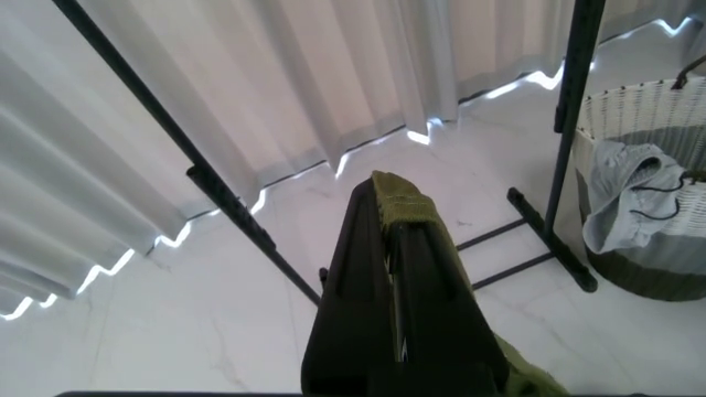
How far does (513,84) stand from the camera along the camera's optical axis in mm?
1620

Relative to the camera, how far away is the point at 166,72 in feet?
3.91

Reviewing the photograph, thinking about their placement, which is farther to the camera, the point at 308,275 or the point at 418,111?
the point at 418,111

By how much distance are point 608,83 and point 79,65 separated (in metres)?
1.94

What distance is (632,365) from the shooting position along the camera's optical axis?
86.7 centimetres

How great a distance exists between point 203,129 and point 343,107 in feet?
1.84

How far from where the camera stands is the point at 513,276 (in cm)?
108.7

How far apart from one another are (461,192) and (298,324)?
0.76 meters

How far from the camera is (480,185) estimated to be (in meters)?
1.33

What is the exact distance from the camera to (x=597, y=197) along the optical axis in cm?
76.0

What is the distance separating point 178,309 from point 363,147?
40.88 inches

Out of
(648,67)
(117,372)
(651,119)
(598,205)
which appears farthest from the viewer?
(648,67)

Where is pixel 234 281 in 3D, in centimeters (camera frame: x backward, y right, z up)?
(-139.7, -46.4, -32.3)

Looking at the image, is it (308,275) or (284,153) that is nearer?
(308,275)

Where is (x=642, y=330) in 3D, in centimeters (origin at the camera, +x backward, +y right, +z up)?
(-90.7, 74.0, -33.5)

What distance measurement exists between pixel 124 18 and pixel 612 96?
1350 millimetres

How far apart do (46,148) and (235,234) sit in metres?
0.72

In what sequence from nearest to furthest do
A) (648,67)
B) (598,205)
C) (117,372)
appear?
(598,205), (117,372), (648,67)

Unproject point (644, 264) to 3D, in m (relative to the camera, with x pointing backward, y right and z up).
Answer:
(-0.841, 0.692, -0.153)

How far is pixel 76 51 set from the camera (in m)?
1.05

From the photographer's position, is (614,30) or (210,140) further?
(614,30)

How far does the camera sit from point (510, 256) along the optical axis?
1.13 m

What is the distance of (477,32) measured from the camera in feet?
4.58
